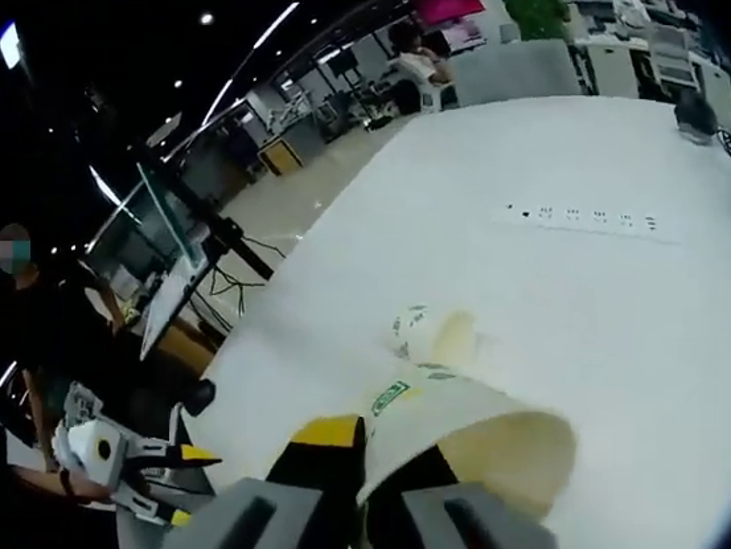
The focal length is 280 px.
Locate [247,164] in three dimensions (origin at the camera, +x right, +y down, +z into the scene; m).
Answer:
(-2.405, -2.273, 5.040)

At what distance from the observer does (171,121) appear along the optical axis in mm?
3148

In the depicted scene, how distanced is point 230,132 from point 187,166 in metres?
1.100

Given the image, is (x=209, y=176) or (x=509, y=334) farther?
(x=209, y=176)

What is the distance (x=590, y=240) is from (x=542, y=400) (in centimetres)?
21.7

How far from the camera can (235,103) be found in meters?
4.436

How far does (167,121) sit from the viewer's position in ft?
10.127

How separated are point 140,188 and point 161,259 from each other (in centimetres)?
148.3

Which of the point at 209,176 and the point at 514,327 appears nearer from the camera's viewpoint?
the point at 514,327

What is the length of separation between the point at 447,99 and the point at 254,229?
279.2 centimetres

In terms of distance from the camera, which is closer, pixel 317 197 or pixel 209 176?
pixel 317 197

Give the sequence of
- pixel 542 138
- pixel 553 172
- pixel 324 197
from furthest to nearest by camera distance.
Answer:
pixel 324 197, pixel 542 138, pixel 553 172

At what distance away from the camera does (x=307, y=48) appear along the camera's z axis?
3977 millimetres

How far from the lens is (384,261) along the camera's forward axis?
0.456 m

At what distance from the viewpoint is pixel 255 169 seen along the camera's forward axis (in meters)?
5.197

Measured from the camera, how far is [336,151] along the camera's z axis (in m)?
3.988

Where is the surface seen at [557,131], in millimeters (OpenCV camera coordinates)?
(432, -325, 455)

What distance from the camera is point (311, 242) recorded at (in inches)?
25.37

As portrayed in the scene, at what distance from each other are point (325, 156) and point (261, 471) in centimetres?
435.6

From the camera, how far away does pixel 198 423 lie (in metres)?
0.411

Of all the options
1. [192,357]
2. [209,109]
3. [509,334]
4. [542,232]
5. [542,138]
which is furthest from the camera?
[209,109]

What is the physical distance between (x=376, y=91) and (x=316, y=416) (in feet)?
15.676

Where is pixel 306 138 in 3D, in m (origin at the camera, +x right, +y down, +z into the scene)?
(-0.990, -2.299, 4.208)
